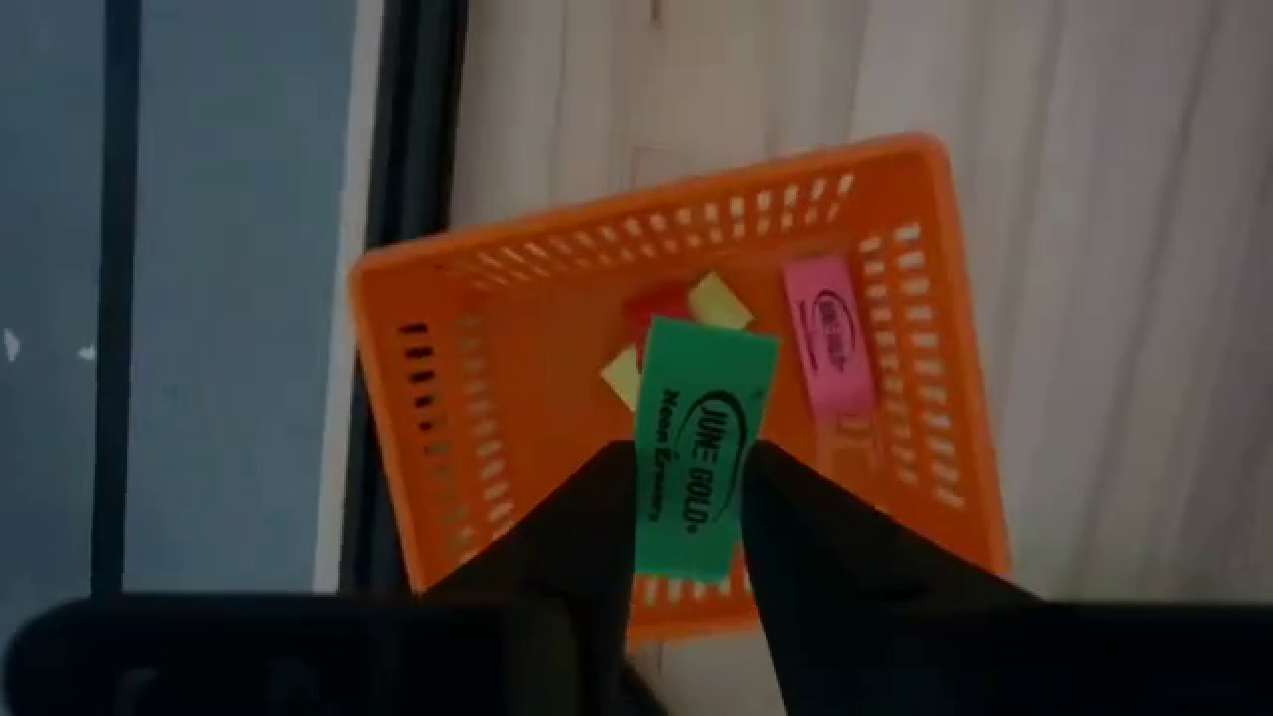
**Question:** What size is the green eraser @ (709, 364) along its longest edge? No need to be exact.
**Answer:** 4 centimetres

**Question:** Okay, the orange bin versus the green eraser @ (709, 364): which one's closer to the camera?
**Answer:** the green eraser

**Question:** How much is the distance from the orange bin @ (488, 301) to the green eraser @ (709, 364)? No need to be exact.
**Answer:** 13 centimetres

